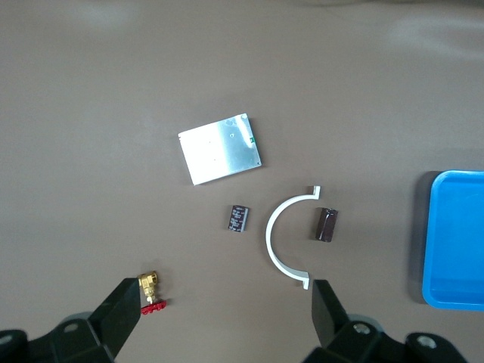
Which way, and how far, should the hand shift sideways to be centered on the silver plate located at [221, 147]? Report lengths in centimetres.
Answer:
Just about 3.2 centimetres to the left.
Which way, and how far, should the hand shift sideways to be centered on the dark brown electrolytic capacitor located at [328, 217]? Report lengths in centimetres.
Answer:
Just about 16.6 centimetres to the right.
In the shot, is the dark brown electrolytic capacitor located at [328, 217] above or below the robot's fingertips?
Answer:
In the shot, the dark brown electrolytic capacitor located at [328, 217] is above the robot's fingertips.
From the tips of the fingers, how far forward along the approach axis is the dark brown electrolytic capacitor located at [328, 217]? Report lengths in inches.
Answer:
Approximately 15.0 inches.
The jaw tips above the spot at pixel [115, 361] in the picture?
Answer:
Yes.
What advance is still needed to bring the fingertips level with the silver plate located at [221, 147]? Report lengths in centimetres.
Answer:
Close to 37.7 centimetres.
